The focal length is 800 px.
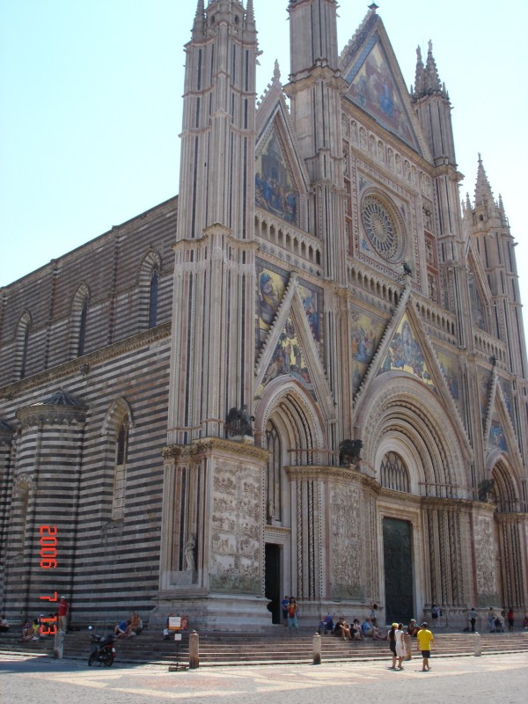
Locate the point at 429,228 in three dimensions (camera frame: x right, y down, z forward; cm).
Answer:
(742, -553, 3594)

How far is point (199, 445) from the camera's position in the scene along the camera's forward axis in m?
21.1

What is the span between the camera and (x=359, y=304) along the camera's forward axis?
29094 mm

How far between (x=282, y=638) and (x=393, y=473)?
12.1 metres

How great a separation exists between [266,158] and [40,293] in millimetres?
13790

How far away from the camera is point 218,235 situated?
2325cm

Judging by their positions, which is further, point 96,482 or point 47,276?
point 47,276

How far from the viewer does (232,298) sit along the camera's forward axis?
75.5ft

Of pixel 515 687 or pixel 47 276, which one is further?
pixel 47 276

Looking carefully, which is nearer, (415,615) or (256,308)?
(256,308)

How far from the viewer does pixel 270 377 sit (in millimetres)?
24016

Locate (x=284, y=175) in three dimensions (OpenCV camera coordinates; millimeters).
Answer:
(717, -6119, 27875)

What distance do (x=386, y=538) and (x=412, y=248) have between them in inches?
482

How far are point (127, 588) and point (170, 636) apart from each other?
4.77 m

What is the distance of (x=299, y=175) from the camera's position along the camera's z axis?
28.3 m

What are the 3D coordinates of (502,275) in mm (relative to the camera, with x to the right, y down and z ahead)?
(11741, -3784, 39500)

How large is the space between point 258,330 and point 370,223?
408 inches

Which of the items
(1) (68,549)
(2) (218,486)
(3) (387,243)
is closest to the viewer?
(2) (218,486)

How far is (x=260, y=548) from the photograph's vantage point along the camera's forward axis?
848 inches

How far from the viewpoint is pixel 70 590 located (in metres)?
25.0

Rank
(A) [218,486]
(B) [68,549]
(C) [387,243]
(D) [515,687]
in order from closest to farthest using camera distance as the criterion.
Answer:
(D) [515,687] → (A) [218,486] → (B) [68,549] → (C) [387,243]

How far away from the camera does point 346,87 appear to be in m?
31.3

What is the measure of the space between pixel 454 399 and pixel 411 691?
21716 millimetres
